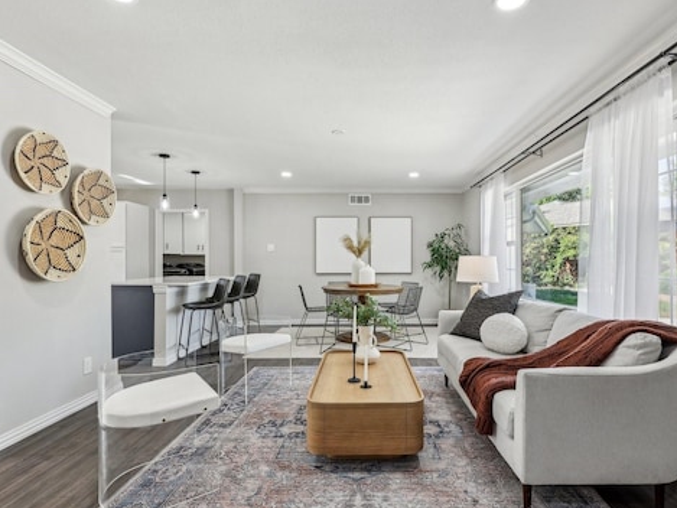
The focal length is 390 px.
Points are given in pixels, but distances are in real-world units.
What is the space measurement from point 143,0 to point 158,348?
338 centimetres

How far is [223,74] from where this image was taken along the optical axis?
292 cm

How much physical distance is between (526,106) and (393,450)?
294 centimetres

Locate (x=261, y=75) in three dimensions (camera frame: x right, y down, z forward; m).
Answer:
(-0.53, -1.27, 2.91)

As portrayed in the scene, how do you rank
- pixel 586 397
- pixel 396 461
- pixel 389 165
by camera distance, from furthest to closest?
1. pixel 389 165
2. pixel 396 461
3. pixel 586 397

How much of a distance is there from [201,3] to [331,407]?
2.24 metres

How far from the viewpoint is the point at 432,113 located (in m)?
3.51

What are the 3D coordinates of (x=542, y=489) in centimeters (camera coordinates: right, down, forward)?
(104, 121, 187)

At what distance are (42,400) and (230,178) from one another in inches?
165

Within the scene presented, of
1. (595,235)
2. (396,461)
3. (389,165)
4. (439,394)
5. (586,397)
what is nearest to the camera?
(586,397)

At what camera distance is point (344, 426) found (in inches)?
83.8

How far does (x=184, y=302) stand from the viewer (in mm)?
4816

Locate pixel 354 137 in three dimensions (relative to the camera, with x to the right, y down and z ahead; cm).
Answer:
(19, -124, 424)

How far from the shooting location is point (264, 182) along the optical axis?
6723mm

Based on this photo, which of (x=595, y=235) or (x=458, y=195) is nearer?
(x=595, y=235)

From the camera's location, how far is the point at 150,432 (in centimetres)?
276

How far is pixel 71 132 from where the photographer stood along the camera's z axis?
323 cm

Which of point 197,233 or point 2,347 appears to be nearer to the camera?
point 2,347

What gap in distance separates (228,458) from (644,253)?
9.10 ft

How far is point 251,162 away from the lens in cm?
541

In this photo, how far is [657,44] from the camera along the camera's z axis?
2235mm

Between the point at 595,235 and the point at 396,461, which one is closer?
the point at 396,461

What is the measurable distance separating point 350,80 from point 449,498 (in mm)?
2739
